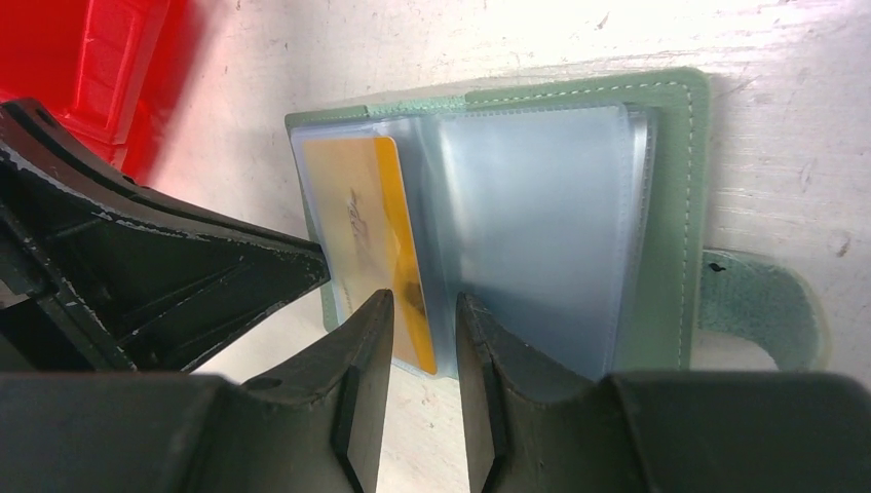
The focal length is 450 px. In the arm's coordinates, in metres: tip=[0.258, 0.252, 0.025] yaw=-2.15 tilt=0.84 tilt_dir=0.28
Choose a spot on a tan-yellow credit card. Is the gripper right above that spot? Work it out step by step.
Tan-yellow credit card: pixel (352, 164)
Where the gripper would land: (424, 299)
Offset right in the picture ≈ -0.032 m
Offset up in the picture ≈ 0.041 m
Picture right, in the arm's axes = (cos(yaw), sin(yaw)) = (cos(-2.15), sin(-2.15)) = (-0.547, -0.837)
Picture up, in the arm's axes = (-sin(yaw), cos(yaw)) = (0.837, -0.547)
Move = offset right · picture right + offset up · picture up = -0.032 · (-0.547, -0.837) + 0.041 · (0.837, -0.547) = (0.052, 0.004) m
New position = tip + move = (0.258, 0.252) + (0.052, 0.004) = (0.310, 0.256) m
Distance to move = √(0.052² + 0.004²) = 0.052 m
Lined up (within 0.02 m)? 0.052 ≥ 0.02, so no
